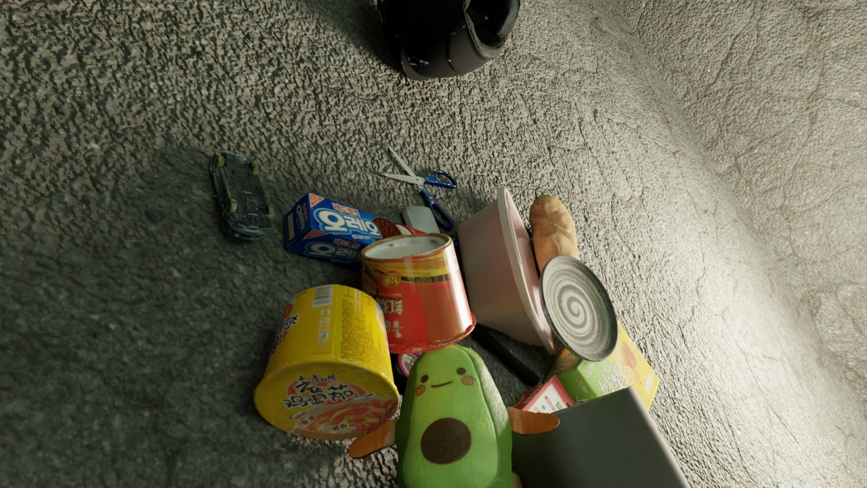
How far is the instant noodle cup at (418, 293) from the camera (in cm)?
73.4
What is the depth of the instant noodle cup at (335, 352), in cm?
63.3
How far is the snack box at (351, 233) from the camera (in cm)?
79.9
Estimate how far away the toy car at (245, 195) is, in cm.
71.2
